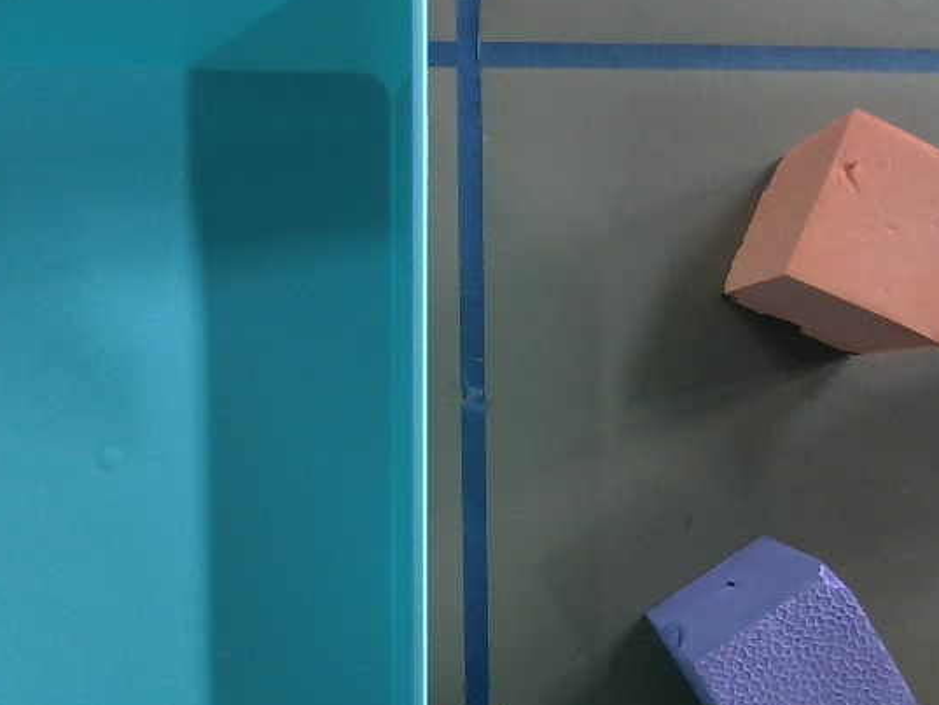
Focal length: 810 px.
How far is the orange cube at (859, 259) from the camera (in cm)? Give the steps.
Real span ~ 7.9 cm
Opposite edges: (823, 340), (915, 137)
Span in the image = sqrt((915 - 823)**2 + (340 - 137)**2) = 223 px
Distance from the camera = focal length * real span / span in the image = 810 * 7.9 / 223 = 28.7 cm
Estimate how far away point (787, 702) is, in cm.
28.1
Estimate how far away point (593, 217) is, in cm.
32.7
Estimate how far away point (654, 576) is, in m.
0.34
